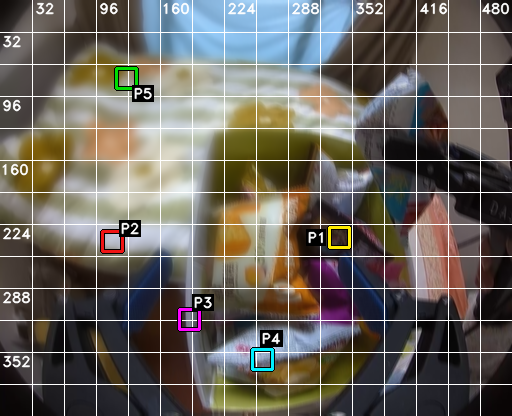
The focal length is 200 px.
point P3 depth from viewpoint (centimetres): 13.0
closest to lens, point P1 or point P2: point P1
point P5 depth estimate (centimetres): 64.6
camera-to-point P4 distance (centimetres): 10.9
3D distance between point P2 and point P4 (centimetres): 46.0
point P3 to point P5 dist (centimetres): 98.9
